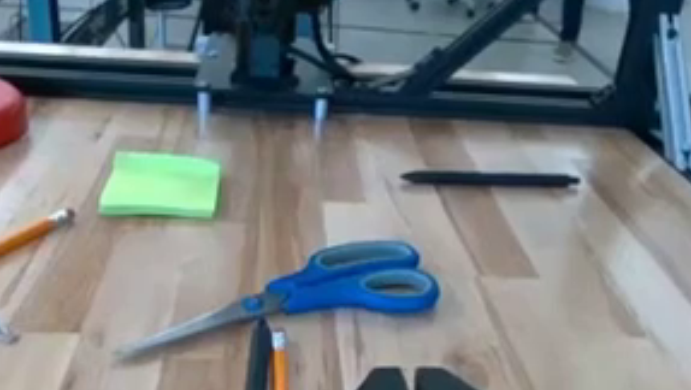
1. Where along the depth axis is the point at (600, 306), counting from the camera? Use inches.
18.1 in, roughly.
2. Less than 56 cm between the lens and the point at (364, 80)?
No.
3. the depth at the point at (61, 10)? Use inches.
Somewhere near 75.9 in.
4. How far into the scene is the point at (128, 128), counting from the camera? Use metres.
It's about 0.673 m away.
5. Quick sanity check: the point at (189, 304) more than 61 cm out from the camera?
No.
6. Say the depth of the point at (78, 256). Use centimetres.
Somewhere near 46.5 cm.
